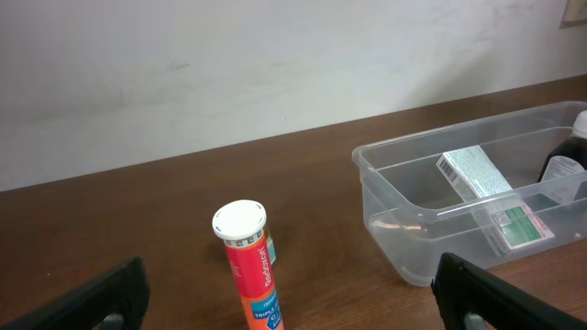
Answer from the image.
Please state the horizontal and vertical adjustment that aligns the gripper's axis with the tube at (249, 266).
Left 0.027 m, down 0.068 m.
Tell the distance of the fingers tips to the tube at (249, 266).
0.102 m.
